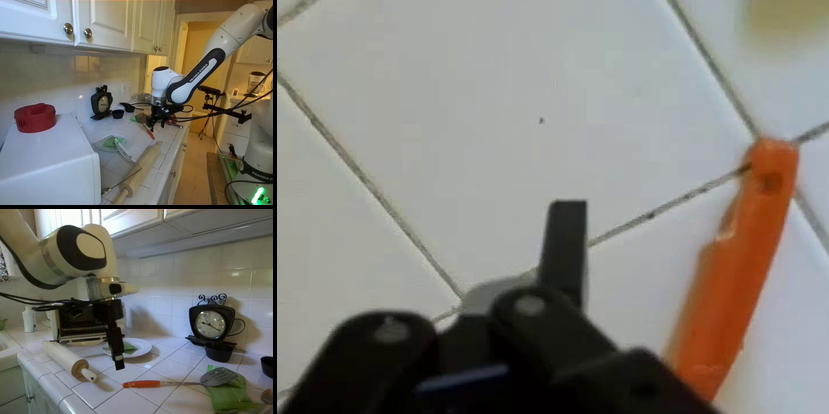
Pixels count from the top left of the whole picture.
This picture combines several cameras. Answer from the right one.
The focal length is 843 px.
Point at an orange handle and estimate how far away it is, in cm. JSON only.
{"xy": [735, 276], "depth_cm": 24.7}
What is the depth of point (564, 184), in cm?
25.0
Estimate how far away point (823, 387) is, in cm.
27.0
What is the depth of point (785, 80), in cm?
22.5
